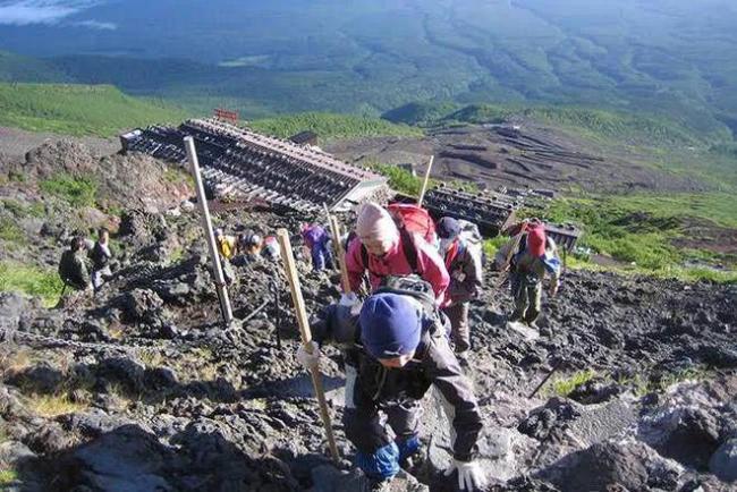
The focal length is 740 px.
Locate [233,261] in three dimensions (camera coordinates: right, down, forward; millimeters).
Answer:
(-2341, 264, 12812)

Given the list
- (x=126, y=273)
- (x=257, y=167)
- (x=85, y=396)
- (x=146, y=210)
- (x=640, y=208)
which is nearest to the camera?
(x=85, y=396)

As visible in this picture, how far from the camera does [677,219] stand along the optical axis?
56.1 m

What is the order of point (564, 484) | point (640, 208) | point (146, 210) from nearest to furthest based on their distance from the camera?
point (564, 484), point (146, 210), point (640, 208)

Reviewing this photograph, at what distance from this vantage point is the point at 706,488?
476 cm

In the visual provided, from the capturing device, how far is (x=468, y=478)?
470 cm

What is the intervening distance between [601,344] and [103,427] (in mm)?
7905

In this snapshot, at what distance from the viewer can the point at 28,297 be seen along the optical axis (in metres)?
11.1

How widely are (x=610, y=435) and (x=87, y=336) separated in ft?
18.0

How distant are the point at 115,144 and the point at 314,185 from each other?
4480 cm

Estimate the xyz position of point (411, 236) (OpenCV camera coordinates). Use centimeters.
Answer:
(32, -7, 553)

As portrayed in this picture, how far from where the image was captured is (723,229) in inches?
2179

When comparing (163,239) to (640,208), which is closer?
(163,239)

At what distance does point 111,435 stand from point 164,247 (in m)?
12.7

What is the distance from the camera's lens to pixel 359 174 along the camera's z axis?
31672 mm

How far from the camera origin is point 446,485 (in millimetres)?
4887

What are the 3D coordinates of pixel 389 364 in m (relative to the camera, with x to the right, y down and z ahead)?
(0.12, 0.69, 4.29)

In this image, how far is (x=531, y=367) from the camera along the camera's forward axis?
908 cm

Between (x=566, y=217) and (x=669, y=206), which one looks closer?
(x=566, y=217)

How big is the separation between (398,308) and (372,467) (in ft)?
4.43

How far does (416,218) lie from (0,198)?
18.1 meters

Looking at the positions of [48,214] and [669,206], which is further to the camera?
[669,206]

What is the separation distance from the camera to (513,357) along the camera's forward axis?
364 inches
